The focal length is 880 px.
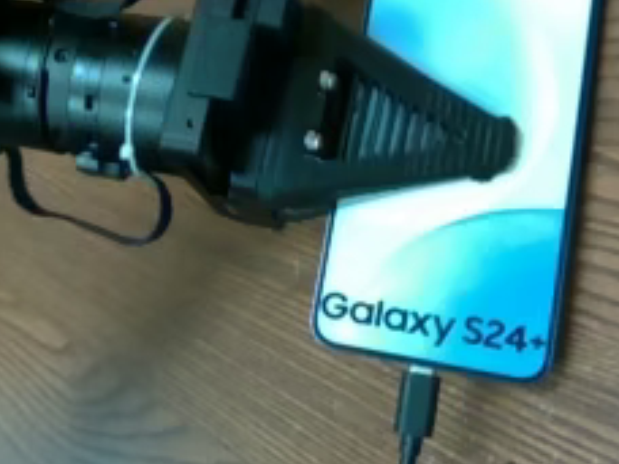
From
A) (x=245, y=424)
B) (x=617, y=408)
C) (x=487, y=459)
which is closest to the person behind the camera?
(x=617, y=408)

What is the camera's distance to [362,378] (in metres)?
0.360

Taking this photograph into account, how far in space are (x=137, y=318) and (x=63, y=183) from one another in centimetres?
14.5

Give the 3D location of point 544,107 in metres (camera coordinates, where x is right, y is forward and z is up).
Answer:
(0.076, 0.310, 0.042)

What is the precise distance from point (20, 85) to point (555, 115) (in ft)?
0.596

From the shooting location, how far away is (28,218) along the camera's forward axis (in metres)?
0.607

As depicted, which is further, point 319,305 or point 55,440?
point 55,440

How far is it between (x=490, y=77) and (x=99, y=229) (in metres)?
0.290

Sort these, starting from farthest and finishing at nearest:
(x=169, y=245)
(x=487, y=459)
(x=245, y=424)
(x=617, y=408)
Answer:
(x=169, y=245), (x=245, y=424), (x=487, y=459), (x=617, y=408)

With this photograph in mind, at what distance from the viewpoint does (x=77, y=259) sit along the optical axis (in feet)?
1.788

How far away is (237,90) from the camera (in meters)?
0.274

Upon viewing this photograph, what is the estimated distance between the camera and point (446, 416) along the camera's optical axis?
32.9 centimetres

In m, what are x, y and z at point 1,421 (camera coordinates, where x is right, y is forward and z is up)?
(-0.209, 0.574, -0.129)

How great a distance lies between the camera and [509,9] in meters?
0.318

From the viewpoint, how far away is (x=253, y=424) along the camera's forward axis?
1.304ft

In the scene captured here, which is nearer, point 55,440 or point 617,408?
point 617,408

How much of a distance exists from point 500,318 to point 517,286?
1.2cm

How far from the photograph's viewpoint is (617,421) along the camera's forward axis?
0.939 ft

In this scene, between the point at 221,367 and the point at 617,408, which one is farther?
the point at 221,367

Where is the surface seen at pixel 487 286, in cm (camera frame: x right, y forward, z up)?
(5.6, 30.2, -1.8)

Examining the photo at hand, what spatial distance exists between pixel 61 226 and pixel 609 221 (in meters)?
0.372

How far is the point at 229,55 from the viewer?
0.885 ft

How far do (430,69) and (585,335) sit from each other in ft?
0.336
